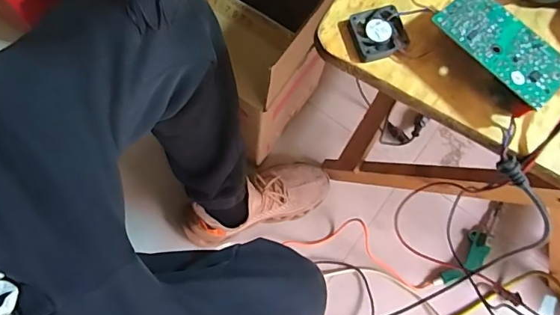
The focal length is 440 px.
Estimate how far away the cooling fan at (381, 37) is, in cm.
35.4
